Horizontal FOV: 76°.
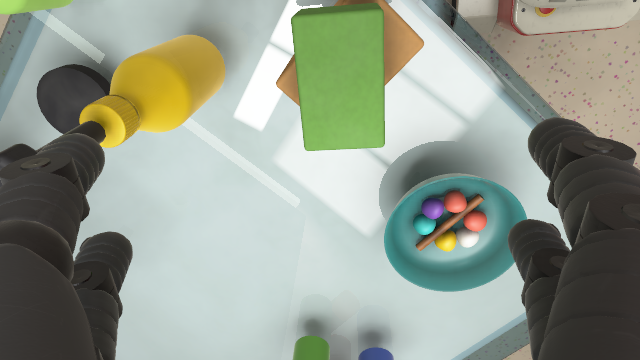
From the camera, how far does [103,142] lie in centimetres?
28.1

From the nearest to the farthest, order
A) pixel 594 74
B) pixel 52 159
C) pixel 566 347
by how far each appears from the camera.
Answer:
pixel 566 347 < pixel 52 159 < pixel 594 74

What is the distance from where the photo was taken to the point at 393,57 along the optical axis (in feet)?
0.988

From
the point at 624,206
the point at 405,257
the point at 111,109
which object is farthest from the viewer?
the point at 405,257

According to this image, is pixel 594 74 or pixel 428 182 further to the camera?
pixel 594 74

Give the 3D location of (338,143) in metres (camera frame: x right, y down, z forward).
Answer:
(0.013, -0.025, 0.282)

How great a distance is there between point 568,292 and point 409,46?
0.862ft

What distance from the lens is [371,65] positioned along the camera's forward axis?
25.6 centimetres

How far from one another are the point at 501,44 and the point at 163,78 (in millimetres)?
1128

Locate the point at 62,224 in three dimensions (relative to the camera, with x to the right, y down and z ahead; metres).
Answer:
(-0.054, 0.009, 0.086)

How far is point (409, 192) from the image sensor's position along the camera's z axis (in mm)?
453

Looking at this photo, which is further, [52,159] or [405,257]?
[405,257]

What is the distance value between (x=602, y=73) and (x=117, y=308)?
1.452 metres

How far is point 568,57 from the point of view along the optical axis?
1.191m

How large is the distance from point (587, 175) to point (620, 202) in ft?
0.047

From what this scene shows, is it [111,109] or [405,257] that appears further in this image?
[405,257]

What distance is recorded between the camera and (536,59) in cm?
119.9

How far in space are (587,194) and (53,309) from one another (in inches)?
3.90

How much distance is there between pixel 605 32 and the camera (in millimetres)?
1154

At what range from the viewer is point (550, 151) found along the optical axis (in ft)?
0.369

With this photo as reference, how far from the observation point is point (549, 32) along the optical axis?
0.946 metres

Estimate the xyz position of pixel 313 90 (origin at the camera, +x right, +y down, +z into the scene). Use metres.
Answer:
(-0.004, -0.058, 0.266)

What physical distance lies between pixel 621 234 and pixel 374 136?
0.214 metres
